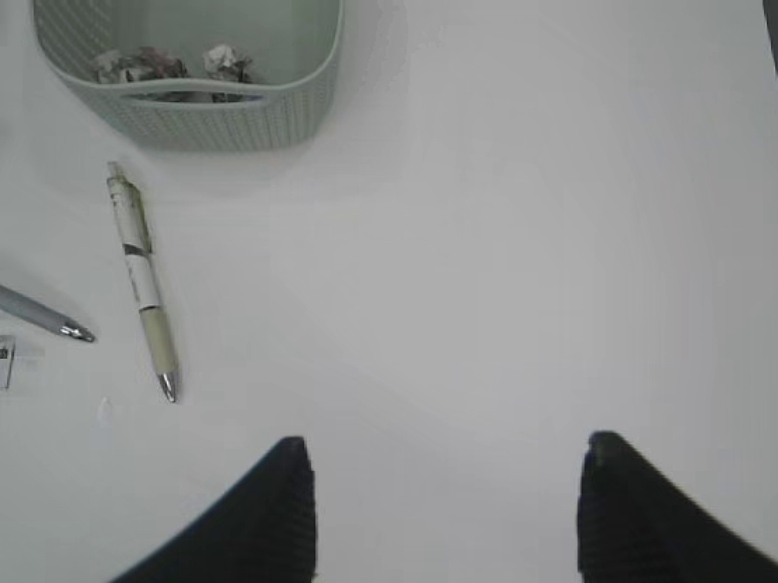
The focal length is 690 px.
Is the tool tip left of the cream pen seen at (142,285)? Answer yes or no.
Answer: No
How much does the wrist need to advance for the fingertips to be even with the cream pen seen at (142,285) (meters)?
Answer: 0.272
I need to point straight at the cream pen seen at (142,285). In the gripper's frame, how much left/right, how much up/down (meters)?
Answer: 0.169 left and 0.079 down
